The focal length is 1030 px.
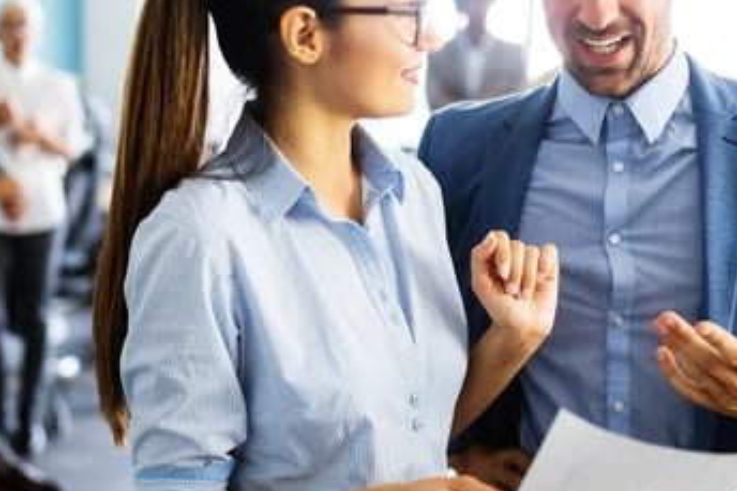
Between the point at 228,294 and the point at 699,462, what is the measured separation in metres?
0.42

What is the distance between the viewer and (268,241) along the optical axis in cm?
100

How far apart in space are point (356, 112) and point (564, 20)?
0.32 meters

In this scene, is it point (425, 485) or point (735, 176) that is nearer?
point (425, 485)

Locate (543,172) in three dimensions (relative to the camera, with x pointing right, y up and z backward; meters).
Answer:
(0.22, 0.09, -1.31)

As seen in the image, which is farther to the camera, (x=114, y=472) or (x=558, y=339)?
(x=114, y=472)

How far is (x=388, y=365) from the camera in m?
1.03

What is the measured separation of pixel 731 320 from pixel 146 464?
656mm

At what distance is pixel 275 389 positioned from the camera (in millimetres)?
953

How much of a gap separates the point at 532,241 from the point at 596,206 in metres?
0.09

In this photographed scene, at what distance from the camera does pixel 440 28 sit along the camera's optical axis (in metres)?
1.08

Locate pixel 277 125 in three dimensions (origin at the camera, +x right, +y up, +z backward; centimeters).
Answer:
(-10, 13, -109)

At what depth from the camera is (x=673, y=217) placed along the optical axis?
1.23 meters

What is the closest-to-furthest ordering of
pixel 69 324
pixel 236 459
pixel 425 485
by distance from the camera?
pixel 425 485
pixel 236 459
pixel 69 324

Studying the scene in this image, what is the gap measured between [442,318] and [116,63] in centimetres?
512

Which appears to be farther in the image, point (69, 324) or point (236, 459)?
point (69, 324)

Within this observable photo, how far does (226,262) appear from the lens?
0.94m

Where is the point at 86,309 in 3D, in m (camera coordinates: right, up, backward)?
(-1.45, -0.33, -5.31)

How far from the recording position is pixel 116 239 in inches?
41.7

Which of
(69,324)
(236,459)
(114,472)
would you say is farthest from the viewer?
(69,324)

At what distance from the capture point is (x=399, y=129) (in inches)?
250

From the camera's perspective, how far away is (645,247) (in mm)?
1236

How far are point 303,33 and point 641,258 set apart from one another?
503 millimetres
